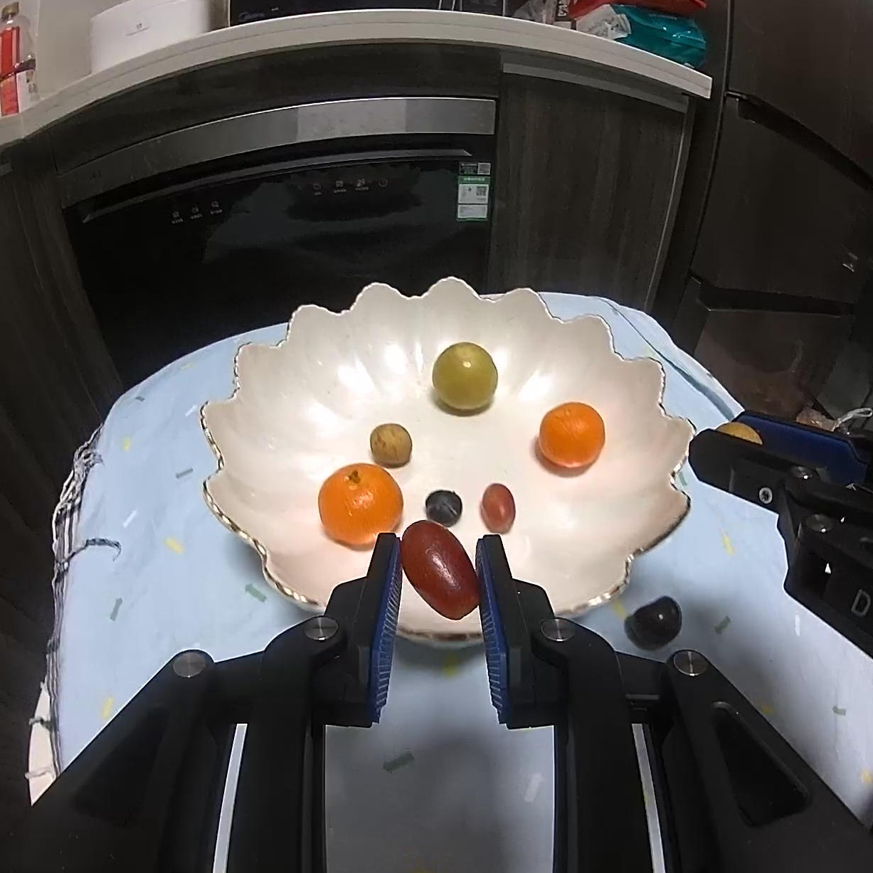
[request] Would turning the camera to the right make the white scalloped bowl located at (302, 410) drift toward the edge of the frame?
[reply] yes
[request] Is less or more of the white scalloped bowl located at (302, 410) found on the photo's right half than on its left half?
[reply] less
